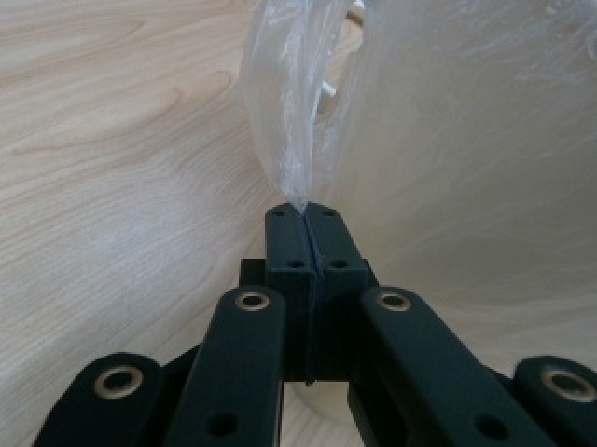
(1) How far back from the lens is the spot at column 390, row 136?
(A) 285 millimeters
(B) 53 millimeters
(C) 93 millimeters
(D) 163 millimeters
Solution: D
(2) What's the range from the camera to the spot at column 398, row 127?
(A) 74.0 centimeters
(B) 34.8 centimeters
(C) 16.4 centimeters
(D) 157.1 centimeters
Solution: C
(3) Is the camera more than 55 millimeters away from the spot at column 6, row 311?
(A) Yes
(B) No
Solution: A
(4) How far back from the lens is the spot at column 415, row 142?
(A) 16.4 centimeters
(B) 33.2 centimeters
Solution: A
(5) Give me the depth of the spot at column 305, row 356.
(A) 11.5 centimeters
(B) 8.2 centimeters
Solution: B
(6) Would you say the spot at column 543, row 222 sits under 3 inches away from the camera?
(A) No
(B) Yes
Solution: A
